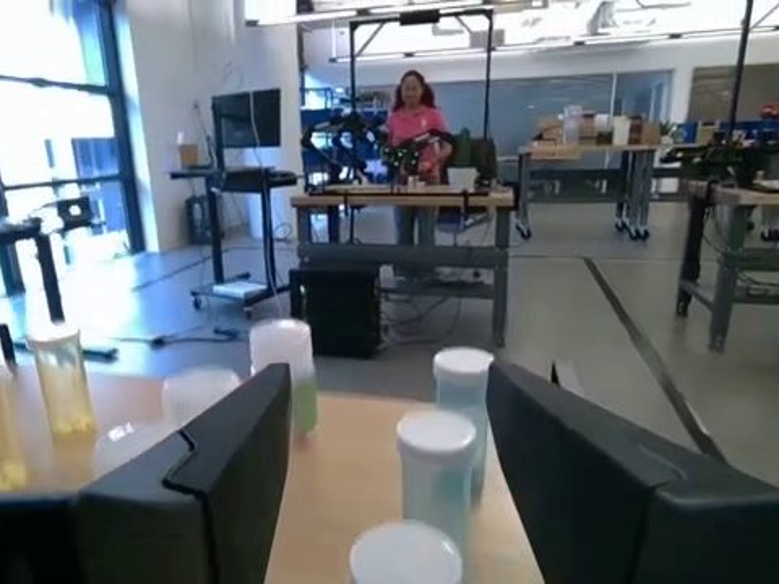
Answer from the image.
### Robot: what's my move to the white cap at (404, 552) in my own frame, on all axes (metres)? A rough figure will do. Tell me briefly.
0.00 m to the right, 0.05 m down and 0.00 m back to get there.

